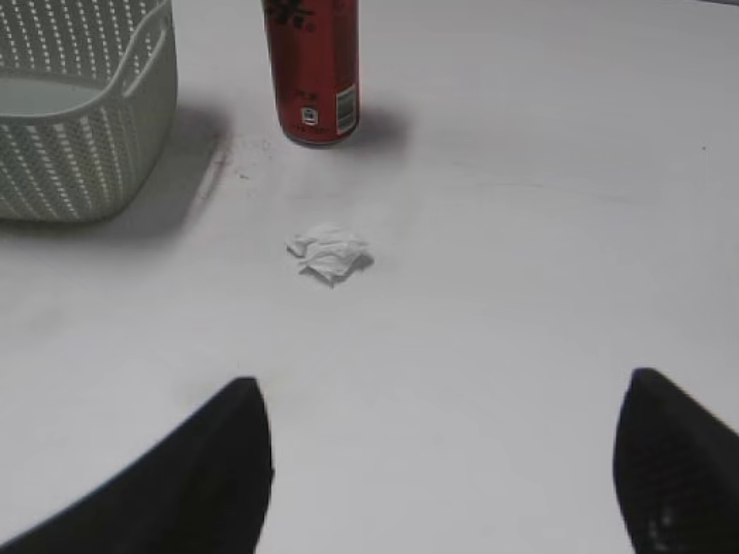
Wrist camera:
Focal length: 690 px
how much do we shift the wrist sideways to center the fingers on the red can
1: right 2.8 inches
2: left 2.8 inches
=> 2
how much do we shift the wrist sideways to center the fingers on the basket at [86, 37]
1: left 8.9 inches
2: right 8.9 inches
=> 1
Measured only along the gripper's pointing direction, how far away from the fingertips is the red can?
1: 6.6 inches
2: 12.6 inches
=> 2
